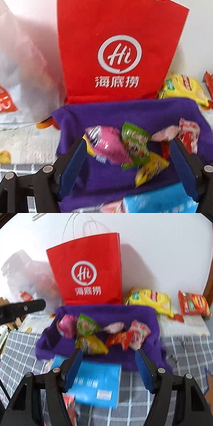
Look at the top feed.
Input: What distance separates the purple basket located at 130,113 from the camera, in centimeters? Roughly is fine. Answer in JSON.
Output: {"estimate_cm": 35}
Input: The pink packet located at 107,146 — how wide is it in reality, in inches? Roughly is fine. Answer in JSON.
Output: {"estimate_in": 2}
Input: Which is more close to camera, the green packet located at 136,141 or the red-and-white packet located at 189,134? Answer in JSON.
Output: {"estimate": "green packet"}
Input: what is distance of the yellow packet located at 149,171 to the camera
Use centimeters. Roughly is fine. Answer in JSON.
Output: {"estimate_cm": 22}
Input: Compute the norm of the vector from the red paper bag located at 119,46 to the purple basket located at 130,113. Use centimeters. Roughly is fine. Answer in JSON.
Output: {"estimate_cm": 17}
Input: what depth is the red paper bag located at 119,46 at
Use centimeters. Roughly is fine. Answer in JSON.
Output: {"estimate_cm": 25}
